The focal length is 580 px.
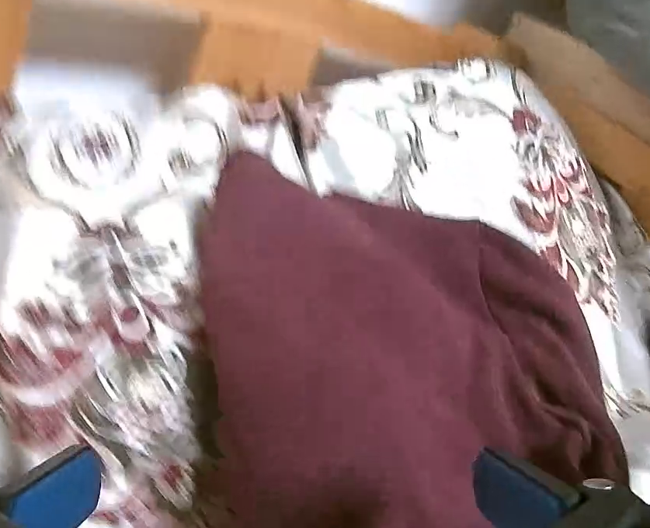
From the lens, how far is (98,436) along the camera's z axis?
215 millimetres

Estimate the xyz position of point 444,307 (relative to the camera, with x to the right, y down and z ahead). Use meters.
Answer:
(0.063, 0.023, 0.305)

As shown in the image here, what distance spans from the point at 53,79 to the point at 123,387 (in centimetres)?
28.7

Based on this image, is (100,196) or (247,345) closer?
(247,345)

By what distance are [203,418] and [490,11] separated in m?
0.653

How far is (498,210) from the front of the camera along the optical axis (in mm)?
421

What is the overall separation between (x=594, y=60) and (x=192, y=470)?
59.5 centimetres

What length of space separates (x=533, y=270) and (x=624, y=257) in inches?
10.08

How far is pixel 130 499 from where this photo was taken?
20.5 cm

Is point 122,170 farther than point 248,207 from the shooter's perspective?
Yes

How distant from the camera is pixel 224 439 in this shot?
0.221 meters

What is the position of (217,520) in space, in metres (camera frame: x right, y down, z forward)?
(-0.043, 0.105, 0.221)

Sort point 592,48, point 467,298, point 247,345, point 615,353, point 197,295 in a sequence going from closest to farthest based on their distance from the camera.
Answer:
point 247,345, point 197,295, point 467,298, point 615,353, point 592,48

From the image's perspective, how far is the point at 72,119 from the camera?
364 millimetres

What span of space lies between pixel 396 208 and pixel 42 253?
20.2 centimetres

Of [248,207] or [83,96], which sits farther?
[83,96]

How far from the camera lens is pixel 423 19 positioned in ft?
2.092

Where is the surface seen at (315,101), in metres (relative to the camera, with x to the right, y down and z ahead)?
(-0.006, -0.133, 0.465)

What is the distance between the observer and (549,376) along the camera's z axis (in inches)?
11.12

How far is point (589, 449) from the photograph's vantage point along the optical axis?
0.841 feet

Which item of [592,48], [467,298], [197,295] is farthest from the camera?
[592,48]

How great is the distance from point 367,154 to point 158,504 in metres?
0.297

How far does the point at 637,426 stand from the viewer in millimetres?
347
